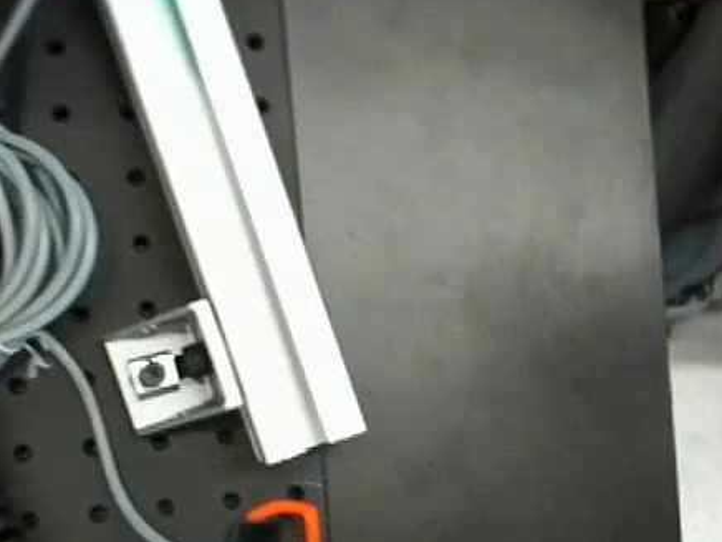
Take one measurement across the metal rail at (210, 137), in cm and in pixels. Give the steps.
True size ≈ 4.0 cm
Endpoints: (155, 155), (262, 120)
Size in pixels = √((262 − 155)² + (155 − 120)²) = 113 px
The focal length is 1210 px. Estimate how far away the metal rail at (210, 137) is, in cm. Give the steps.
Distance from the camera = focal length × true size / size in pixels = 1210 × 4.0 / 113 = 42.8 cm
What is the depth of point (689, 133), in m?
0.963
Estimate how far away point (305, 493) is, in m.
0.482
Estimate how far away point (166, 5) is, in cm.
43.4
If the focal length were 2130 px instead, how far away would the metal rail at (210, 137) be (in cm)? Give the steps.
Distance from the camera = focal length × true size / size in pixels = 2130 × 4.0 / 113 = 75.4 cm
